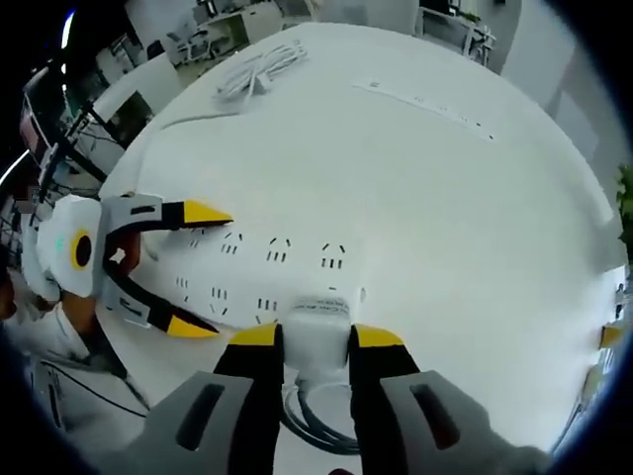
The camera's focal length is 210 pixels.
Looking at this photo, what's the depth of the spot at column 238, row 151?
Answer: 25.8 cm from the camera.
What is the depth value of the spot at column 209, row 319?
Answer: I'd estimate 18.1 cm.
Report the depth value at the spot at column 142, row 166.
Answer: I'd say 28.4 cm.
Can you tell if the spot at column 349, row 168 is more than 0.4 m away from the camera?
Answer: No.
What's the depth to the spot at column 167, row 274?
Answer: That's 20.2 cm.
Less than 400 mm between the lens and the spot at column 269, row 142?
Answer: Yes.
